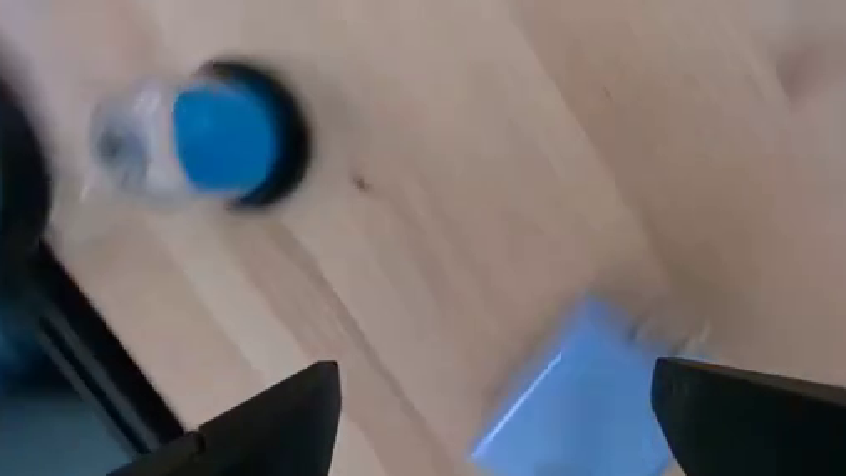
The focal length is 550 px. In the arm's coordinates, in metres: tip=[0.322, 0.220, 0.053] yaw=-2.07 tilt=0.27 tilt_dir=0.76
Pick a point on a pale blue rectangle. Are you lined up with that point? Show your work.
Pale blue rectangle: pixel (570, 438)
Spot straight below the gripper: (540, 298)
Gap right in the image: about 0.013 m
Gap up in the image: about -0.035 m
Image right, in the arm's axes = (cos(yaw), sin(yaw)) = (cos(-2.07), sin(-2.07)) = (-0.479, -0.878)
Image up, in the arm's axes = (-sin(yaw), cos(yaw)) = (0.878, -0.479)
Move = gap right * image right + gap up * image up = 0.013 * (-0.479, -0.878) + (-0.035) * (0.878, -0.479) = (-0.037, 0.005) m
Target = tip + move = (0.322, 0.220) + (-0.037, 0.005) = (0.285, 0.225) m
Distance to move = sqrt((-0.037)^2 + 0.005^2) = 0.037 m
Lined up (within 0.02 m)? 0.037 >= 0.02, so no
